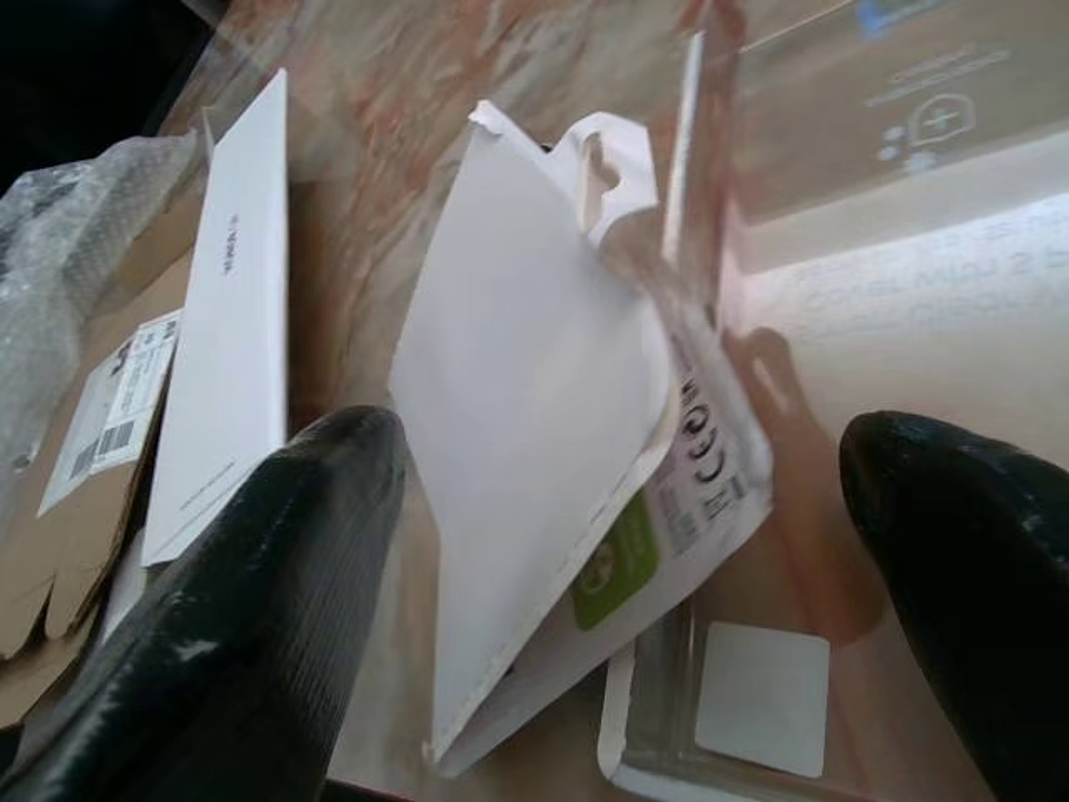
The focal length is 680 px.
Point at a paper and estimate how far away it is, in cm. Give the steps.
Location: (762, 702)
Edge pixels: (757, 763), (774, 631)
Span in the image = √((774 - 757)² + (763 - 631)²) = 133 px
Real span ≈ 2.0 cm
Distance = focal length × real span / span in the image = 680 × 2.0 / 133 = 10.2 cm
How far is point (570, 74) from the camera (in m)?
0.219
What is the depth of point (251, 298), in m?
0.230
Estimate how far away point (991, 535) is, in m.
0.068
